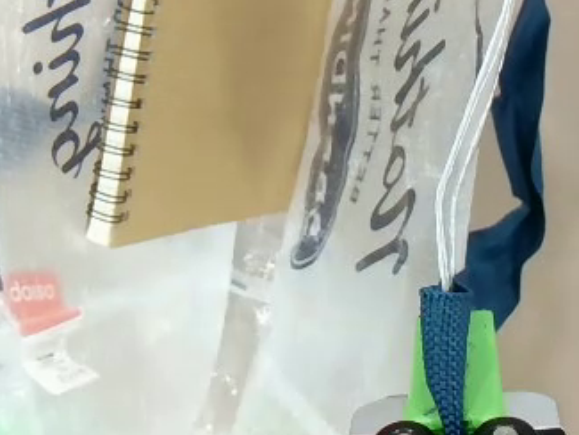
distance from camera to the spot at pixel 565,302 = 326 millimetres
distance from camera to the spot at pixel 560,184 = 326 millimetres
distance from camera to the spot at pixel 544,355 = 330 millimetres
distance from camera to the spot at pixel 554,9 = 323 millimetres
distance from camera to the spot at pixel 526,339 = 332 millimetres
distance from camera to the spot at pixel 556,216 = 326 millimetres
